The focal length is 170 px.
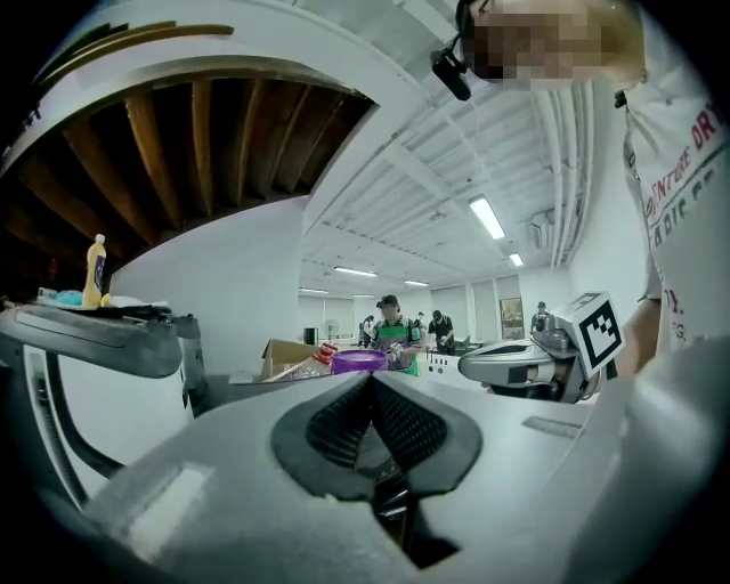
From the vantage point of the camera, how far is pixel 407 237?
302.6cm

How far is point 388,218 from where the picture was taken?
8.123 ft

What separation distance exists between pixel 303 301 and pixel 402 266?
136.23 inches

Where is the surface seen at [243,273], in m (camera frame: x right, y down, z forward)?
(-1.054, -0.114, 1.287)

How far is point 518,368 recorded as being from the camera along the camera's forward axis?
131mm

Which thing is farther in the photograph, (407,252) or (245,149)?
(407,252)

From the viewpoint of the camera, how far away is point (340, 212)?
7.639 ft

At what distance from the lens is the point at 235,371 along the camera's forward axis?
3.587 feet

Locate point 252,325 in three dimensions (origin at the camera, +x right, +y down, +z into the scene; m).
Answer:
(-0.956, 0.327, 1.269)

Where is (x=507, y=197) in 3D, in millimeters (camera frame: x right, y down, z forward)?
(1829, -1163, 1747)

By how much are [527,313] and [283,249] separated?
5.141 meters

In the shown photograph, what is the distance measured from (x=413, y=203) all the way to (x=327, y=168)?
122.5 centimetres

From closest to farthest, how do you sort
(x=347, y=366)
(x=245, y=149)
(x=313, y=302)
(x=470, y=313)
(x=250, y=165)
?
(x=347, y=366) → (x=245, y=149) → (x=250, y=165) → (x=470, y=313) → (x=313, y=302)

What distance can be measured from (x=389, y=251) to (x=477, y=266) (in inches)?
103.63

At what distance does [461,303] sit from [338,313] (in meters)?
3.985

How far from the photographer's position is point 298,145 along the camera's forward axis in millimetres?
1052

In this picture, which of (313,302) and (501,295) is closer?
(501,295)

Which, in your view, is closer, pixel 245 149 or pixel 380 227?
pixel 245 149

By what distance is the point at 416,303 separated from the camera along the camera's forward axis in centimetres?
589.8

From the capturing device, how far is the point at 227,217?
1232 millimetres

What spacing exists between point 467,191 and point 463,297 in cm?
400.5

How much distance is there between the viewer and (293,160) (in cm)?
118.8

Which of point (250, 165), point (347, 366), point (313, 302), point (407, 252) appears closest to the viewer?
point (347, 366)
